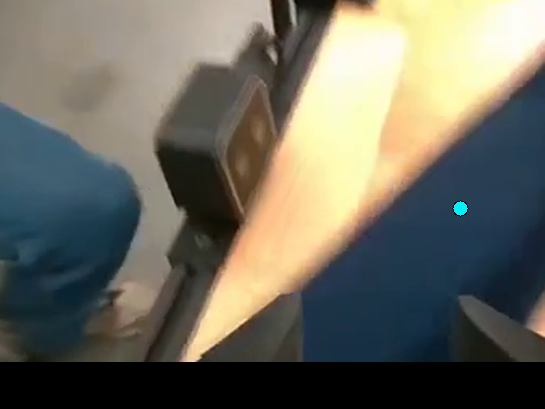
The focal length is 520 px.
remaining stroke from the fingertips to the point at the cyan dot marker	11cm
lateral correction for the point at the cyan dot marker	right
